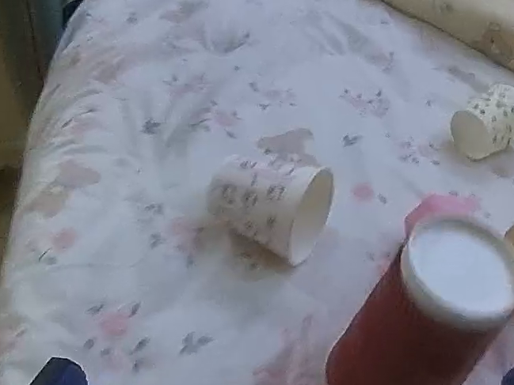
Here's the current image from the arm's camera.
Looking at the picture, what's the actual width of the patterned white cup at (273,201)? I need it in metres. 0.059 m
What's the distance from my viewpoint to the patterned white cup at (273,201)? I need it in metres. 0.320 m
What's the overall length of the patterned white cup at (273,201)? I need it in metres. 0.089 m
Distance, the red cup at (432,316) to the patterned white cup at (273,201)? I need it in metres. 0.148 m
